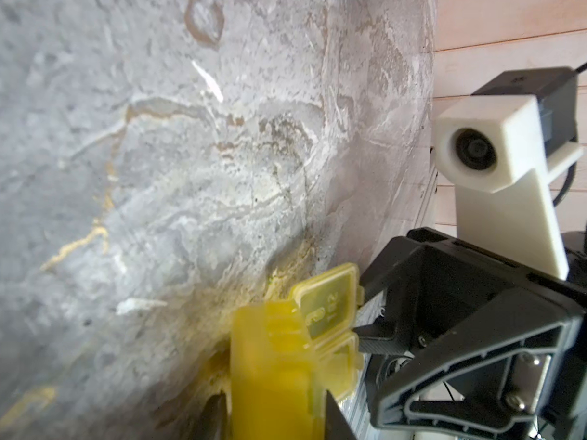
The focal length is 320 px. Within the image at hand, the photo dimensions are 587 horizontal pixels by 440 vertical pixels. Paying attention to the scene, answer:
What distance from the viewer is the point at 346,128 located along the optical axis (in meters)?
0.175

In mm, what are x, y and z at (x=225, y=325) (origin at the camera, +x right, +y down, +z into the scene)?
(-22, 31, 100)

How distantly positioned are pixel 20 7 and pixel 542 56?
1.891ft

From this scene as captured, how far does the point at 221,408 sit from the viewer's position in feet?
0.279

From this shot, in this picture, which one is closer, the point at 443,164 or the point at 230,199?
the point at 230,199

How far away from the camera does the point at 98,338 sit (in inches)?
2.47

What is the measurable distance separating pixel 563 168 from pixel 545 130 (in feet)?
0.068

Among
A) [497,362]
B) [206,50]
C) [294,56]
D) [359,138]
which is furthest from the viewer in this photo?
[359,138]

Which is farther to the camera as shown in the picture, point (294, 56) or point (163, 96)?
point (294, 56)

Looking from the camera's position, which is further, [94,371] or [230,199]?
[230,199]

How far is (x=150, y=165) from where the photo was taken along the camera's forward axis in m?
0.070

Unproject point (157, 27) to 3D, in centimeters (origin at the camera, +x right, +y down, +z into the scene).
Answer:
(-2.9, -3.9, 6.7)

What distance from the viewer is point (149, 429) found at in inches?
3.03

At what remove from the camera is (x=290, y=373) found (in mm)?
79

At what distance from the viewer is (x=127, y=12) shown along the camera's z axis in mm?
61

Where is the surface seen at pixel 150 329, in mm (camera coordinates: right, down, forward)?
(-34, 24, 74)

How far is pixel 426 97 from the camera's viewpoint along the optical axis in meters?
0.397

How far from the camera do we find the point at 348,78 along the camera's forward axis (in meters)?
0.170

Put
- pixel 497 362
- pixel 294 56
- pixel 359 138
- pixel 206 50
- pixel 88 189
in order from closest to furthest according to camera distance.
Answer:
pixel 88 189 → pixel 206 50 → pixel 294 56 → pixel 497 362 → pixel 359 138

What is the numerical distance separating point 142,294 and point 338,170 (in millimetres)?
122

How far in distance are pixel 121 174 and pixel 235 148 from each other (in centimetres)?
3.7

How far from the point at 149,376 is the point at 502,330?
5.26 inches
